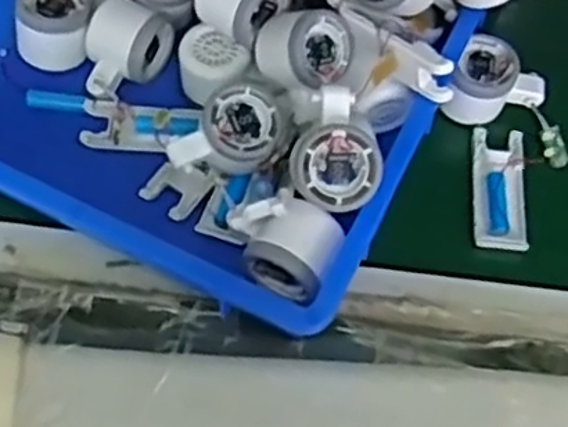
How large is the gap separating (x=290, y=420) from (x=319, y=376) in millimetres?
36

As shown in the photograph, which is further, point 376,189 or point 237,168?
point 237,168

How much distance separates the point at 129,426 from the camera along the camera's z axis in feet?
1.902

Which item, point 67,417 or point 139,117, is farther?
point 139,117

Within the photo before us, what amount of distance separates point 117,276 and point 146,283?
2.2 cm

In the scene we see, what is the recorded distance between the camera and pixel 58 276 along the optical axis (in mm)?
634

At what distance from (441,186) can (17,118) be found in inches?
14.30

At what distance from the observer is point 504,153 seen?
2.243 ft

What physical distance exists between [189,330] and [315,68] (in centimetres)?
20.8

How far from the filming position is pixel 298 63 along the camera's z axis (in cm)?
61.3

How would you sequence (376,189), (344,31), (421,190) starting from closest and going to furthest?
(376,189)
(344,31)
(421,190)

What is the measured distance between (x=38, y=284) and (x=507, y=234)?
34.8 cm

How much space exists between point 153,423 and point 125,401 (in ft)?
0.080

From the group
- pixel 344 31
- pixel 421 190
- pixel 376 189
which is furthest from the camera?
pixel 421 190

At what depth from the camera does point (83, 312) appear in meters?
0.617

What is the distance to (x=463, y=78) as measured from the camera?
67.0 cm

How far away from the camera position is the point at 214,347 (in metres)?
0.610

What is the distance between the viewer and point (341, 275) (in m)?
0.564

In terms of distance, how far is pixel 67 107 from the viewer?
67.7cm

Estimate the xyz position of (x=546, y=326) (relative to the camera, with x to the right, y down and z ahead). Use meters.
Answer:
(0.186, 0.080, 0.618)

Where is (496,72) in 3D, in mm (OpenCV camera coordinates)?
(167, -111, 675)

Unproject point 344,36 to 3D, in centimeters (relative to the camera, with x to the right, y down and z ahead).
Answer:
(4.5, -13.2, 63.7)

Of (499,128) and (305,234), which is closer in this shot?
(305,234)
